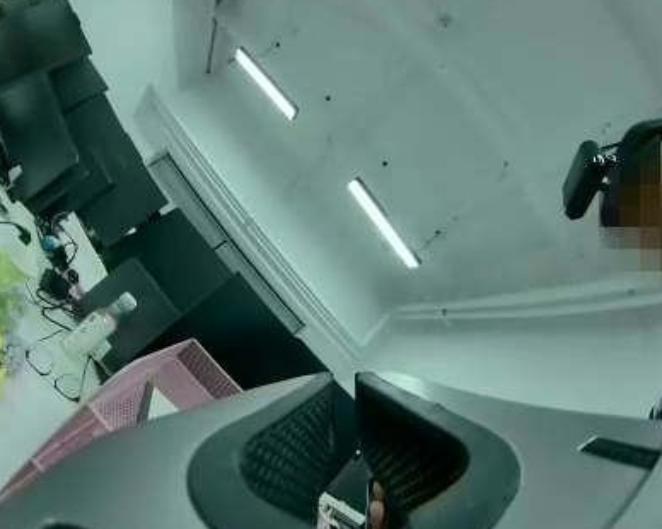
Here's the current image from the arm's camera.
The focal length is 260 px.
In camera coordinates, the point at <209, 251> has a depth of 0.87 m.
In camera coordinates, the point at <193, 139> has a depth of 3.01 m.
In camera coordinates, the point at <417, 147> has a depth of 2.34 m.
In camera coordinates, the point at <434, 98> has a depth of 1.89 m.
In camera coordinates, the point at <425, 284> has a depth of 3.37 m.
